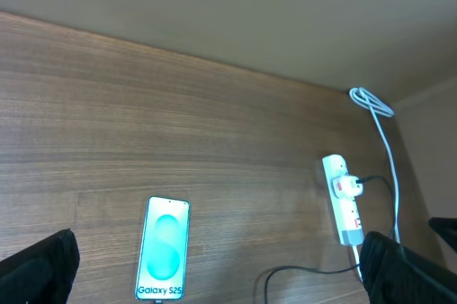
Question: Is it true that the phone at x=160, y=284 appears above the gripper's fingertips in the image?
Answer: No.

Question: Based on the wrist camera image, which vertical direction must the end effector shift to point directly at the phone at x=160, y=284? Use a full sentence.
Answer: In the wrist camera image, pointing straight at the phone requires the gripper to move down.

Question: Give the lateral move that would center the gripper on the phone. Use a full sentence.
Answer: For the fingers to line up with the phone, the hand should shift 9.0 centimetres left.

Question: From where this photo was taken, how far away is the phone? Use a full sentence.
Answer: Relative to the camera, the phone sits at a depth of 41.6 centimetres.

